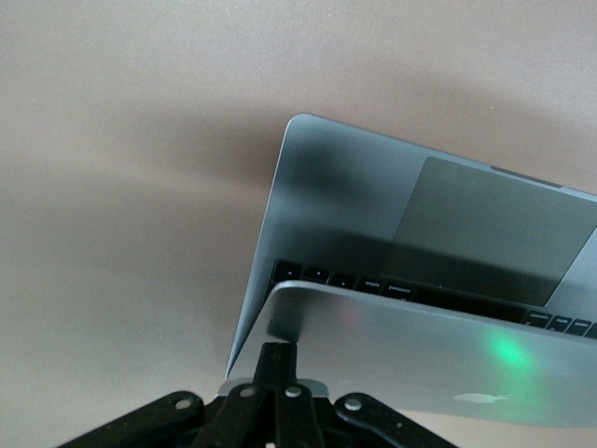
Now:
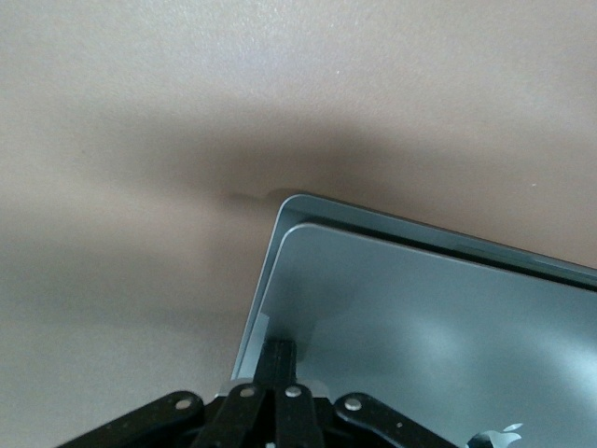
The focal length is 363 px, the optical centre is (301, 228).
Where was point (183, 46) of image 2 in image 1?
out of view
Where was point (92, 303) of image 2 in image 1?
[141, 211]
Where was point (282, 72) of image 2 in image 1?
[286, 15]
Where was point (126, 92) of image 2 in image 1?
[167, 35]
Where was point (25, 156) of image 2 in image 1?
[92, 88]
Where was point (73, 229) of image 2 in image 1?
[126, 147]
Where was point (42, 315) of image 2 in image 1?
[102, 221]
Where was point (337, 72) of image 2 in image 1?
[329, 14]
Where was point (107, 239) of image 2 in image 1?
[153, 156]
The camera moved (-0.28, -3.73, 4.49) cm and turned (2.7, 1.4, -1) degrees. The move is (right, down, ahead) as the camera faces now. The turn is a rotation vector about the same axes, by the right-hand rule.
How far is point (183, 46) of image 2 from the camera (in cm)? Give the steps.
In image 1: out of view, so can't triangulate
Estimated depth ≈ 13.3 cm
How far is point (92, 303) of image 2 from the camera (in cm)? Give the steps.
In image 1: (141, 211)
Lens distortion: small
Corrected for the turn = (141, 211) rotated by (-2.7, -1.4, 1) degrees = (131, 225)
Shift in y = 225 - 303 = -78 px
Pixels from centre = 225 - 228 = -3 px
Depth = (focal length · move down - pixels from centre · move ahead) / shift = (363 · (-3.73) - (-3) · 4.49) / (-78) = (-1353.99 - (-13.47)) / (-78) = -1340.52 / (-78) = 17.2 cm
